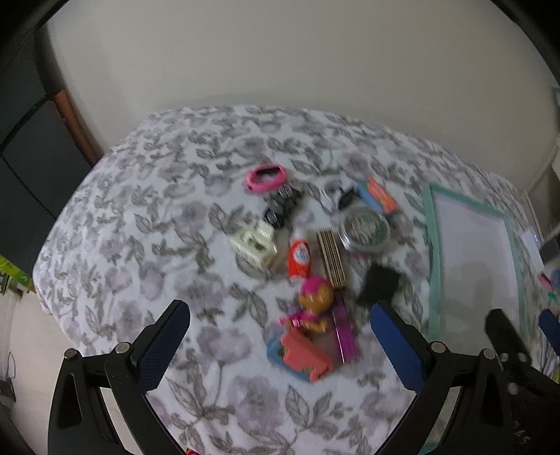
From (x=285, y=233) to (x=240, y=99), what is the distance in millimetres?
471

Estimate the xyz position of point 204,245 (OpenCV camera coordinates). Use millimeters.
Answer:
(-107, 7, 297)

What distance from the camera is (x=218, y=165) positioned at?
0.383m

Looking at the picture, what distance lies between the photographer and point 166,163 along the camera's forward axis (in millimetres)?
406

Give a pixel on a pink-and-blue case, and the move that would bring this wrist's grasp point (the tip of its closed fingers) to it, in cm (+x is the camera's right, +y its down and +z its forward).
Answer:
(303, 357), offset (2.4, 7.9, 5.6)

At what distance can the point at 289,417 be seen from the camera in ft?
0.593

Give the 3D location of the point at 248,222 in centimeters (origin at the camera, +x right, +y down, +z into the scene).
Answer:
(-4.5, -2.7, 31.2)

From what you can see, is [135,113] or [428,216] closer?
[428,216]

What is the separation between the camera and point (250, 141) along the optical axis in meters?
0.415

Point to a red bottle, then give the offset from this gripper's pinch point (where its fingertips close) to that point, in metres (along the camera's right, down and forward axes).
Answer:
(299, 258), offset (0.025, -0.013, 0.127)

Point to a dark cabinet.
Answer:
(25, 168)

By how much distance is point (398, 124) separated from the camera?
42.7 cm

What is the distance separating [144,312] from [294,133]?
0.431 metres

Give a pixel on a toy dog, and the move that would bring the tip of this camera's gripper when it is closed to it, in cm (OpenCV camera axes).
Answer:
[313, 305], offset (3.7, 3.4, 9.0)

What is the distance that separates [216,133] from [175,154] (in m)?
0.106

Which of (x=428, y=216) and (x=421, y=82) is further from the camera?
(x=421, y=82)

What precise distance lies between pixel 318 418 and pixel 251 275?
0.197m

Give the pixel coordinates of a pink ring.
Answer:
(265, 177)

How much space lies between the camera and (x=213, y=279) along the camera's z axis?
0.889 feet

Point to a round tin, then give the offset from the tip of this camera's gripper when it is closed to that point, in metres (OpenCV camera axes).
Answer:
[364, 229], offset (0.110, -0.049, 0.131)

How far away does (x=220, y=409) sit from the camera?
186 mm

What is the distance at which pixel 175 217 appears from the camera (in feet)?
1.071
